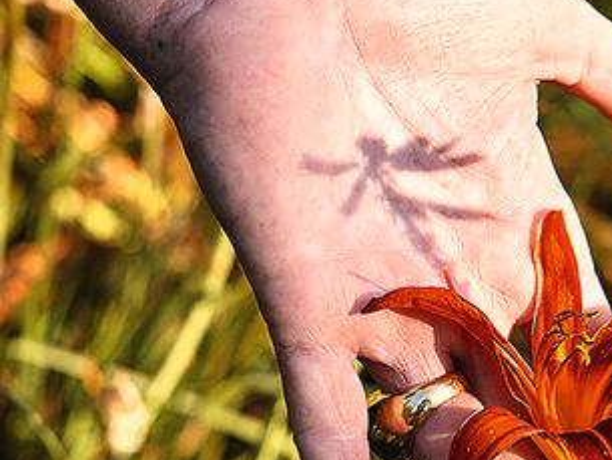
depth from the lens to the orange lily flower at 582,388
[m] approx. 0.446 m
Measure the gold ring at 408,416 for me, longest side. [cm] approx. 2.4 cm
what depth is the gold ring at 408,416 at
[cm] approx. 45.8 cm
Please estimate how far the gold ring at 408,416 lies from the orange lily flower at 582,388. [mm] approx. 39 mm
